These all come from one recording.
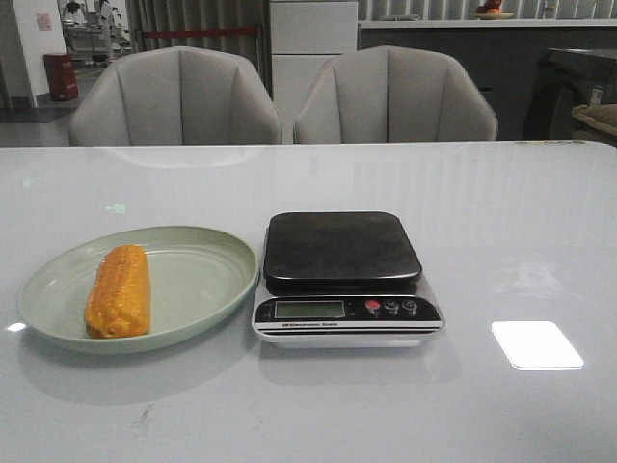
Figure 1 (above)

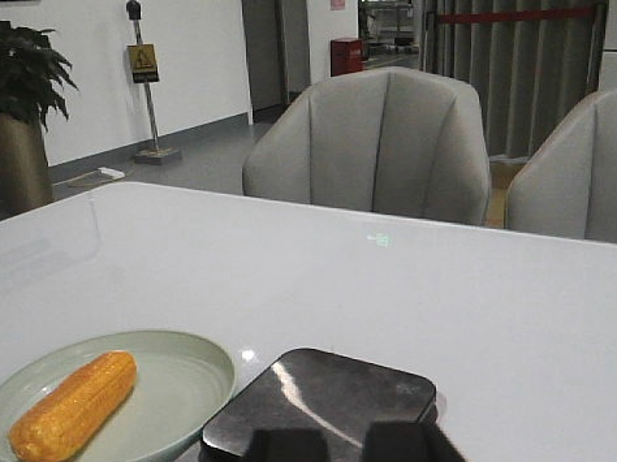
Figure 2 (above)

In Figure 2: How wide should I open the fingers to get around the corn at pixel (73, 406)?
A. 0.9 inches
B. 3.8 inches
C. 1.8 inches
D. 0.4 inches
C

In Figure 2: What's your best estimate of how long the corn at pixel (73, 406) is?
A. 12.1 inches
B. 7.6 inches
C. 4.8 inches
C

